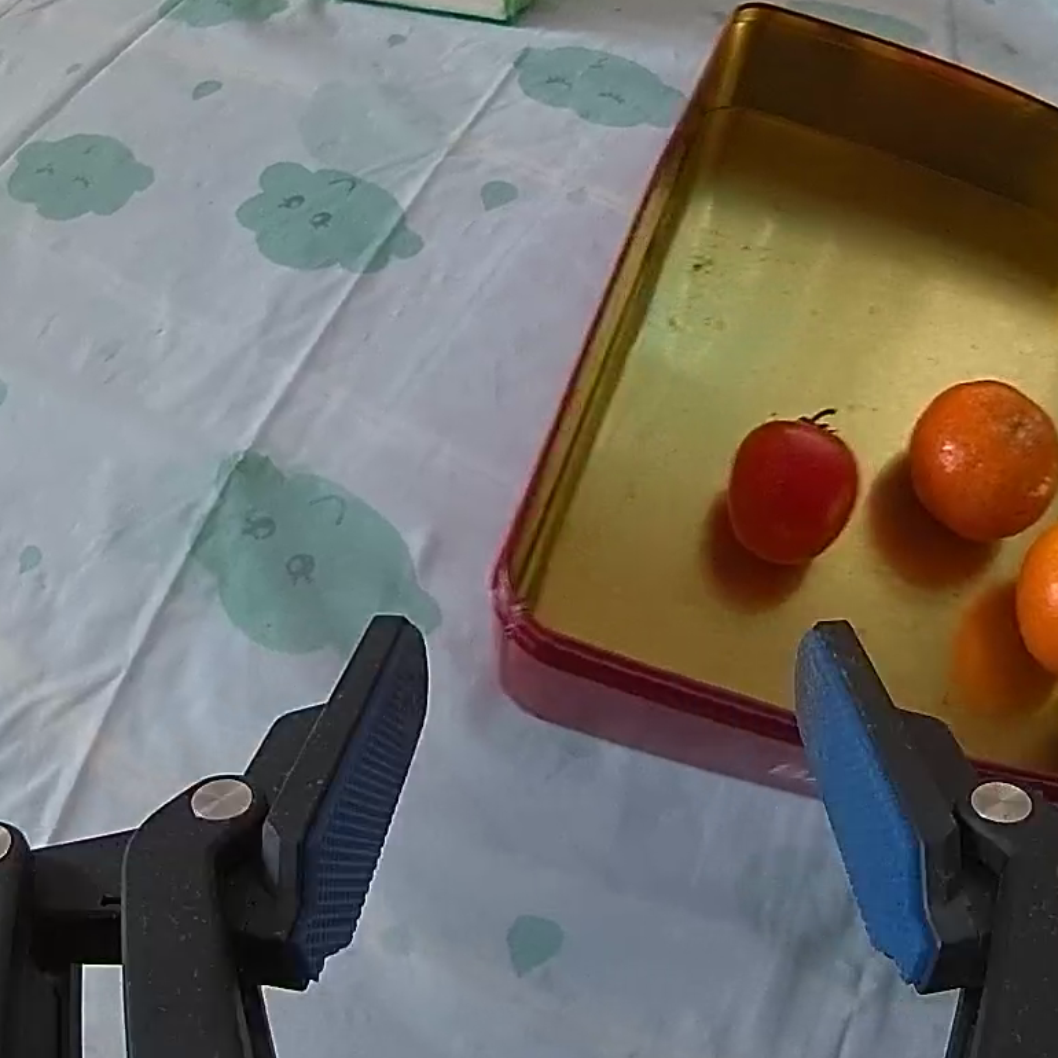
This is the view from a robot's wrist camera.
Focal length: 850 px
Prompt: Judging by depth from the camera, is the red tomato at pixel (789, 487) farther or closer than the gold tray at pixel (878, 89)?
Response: closer

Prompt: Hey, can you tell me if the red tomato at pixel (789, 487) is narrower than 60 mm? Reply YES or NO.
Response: YES

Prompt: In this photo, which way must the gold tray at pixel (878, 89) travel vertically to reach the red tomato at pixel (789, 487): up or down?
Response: down

